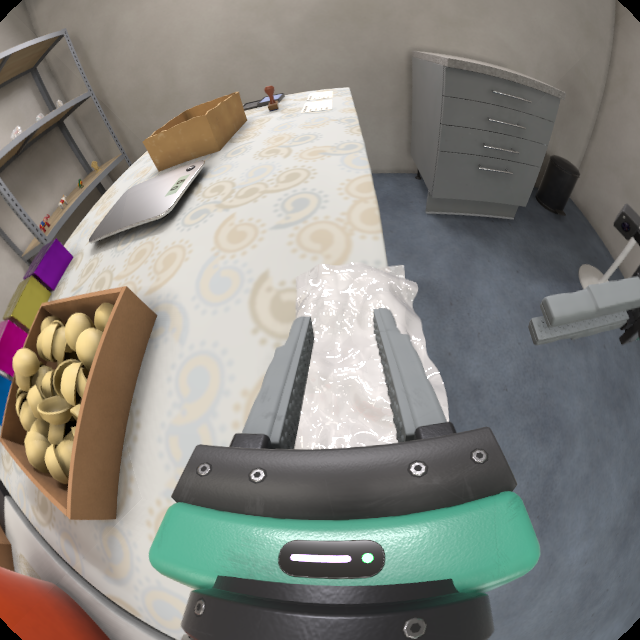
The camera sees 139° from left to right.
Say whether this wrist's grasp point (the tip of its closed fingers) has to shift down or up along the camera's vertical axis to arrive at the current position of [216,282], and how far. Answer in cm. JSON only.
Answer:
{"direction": "up", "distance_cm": 3.8}

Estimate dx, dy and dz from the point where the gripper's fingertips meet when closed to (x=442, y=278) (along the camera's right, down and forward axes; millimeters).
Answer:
(534, -189, 917)

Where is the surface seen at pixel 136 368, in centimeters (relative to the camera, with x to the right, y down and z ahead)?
(-16.5, 4.4, 19.4)

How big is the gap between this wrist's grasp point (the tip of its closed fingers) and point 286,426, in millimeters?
92

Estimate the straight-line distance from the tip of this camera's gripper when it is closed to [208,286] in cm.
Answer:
14.3

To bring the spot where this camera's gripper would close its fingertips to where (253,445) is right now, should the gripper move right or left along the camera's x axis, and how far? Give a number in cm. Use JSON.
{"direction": "left", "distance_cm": 3.5}

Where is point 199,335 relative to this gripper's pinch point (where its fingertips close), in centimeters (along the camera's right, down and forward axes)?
(-11.7, 1.0, 4.0)

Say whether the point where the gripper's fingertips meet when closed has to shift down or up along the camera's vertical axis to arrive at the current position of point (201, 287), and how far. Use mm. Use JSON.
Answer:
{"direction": "up", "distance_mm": 34}

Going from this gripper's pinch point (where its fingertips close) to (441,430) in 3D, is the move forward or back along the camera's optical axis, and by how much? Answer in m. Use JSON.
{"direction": "back", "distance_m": 0.101}

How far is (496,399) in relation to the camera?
0.786m

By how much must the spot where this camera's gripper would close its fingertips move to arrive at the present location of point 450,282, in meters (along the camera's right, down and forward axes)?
(0.566, -0.170, 0.900)

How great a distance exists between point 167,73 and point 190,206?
5.346 feet

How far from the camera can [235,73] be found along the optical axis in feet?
3.246

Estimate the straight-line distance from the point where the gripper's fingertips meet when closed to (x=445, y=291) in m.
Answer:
1.035

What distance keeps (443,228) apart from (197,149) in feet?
4.048

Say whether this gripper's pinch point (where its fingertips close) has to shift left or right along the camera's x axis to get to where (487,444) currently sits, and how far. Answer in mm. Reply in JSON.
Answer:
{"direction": "right", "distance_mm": 25}

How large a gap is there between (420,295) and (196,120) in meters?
0.998

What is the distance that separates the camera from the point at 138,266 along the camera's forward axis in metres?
0.278

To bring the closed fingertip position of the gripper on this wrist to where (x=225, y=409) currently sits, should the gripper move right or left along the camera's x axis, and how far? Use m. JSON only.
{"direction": "left", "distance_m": 0.082}

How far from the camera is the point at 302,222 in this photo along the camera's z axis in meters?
0.261
